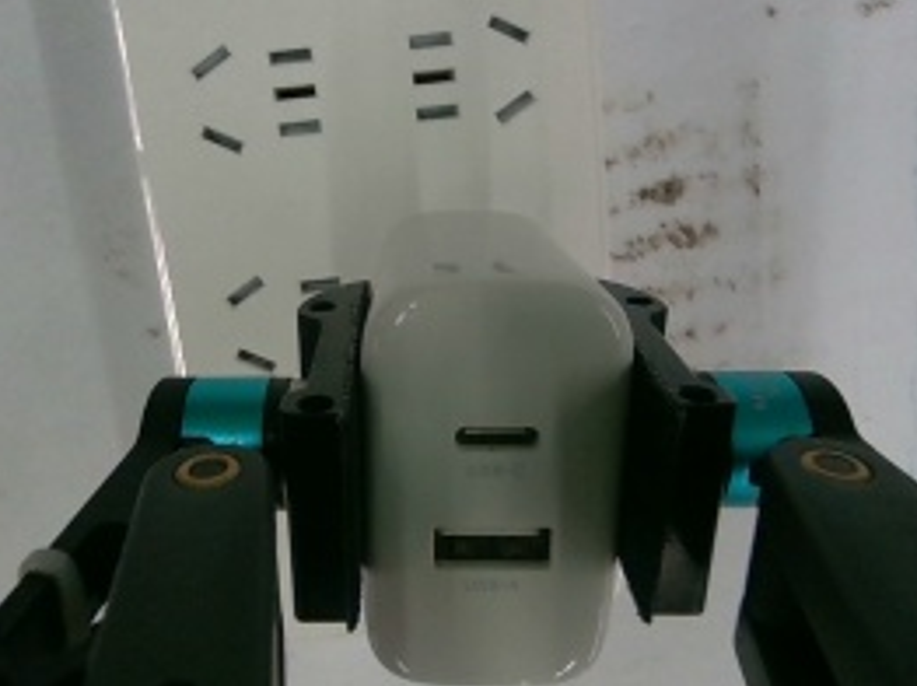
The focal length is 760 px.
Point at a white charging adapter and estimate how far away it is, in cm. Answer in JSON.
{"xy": [495, 362], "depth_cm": 8.1}
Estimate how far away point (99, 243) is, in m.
0.170
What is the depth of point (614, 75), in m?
0.167
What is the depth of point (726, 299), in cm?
17.8
